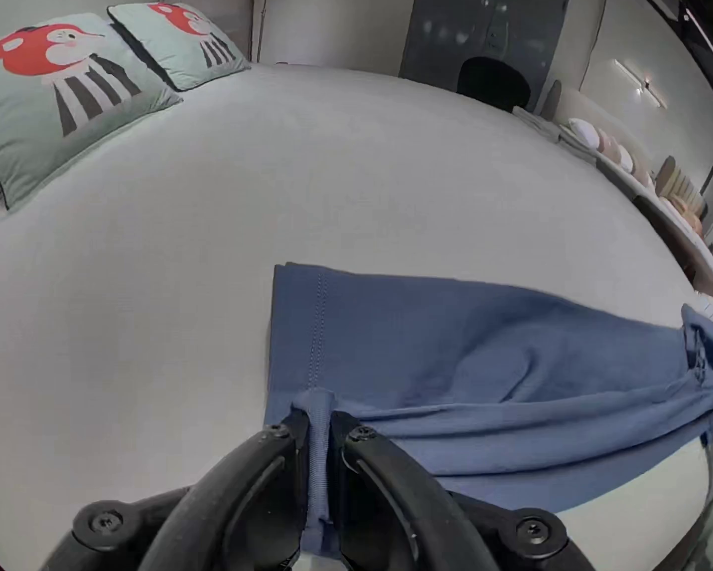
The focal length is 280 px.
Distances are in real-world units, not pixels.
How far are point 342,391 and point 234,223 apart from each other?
0.157 meters

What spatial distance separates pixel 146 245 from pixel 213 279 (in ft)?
0.251

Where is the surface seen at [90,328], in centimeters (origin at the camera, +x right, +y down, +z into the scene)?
(-17.5, 2.7, 13.0)

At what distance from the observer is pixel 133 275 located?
0.163 meters

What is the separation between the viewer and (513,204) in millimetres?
318

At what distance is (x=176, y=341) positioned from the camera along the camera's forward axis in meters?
0.141

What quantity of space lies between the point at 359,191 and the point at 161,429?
0.247 meters

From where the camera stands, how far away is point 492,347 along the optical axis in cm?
16.7

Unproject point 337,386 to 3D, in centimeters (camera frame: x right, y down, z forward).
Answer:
(-0.9, 5.2, 13.9)

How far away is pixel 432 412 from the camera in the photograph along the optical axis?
138 millimetres

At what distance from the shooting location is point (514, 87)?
1409 mm

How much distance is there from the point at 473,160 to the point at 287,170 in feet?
0.940

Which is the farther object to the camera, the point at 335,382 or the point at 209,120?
the point at 209,120

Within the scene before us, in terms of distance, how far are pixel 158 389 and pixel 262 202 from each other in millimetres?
173

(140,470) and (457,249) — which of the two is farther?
(457,249)

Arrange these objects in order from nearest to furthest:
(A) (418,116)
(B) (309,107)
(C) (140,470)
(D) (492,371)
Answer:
(C) (140,470)
(D) (492,371)
(B) (309,107)
(A) (418,116)

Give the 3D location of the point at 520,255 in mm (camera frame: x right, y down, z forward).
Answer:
(159, -30, 246)

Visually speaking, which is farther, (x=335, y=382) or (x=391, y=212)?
(x=391, y=212)

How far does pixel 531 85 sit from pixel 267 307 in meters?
3.369

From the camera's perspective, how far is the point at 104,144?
0.965 feet

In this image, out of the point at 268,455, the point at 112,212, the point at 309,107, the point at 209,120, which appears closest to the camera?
the point at 268,455

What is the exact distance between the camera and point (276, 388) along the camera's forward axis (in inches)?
5.26

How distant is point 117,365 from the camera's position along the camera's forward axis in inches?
4.80
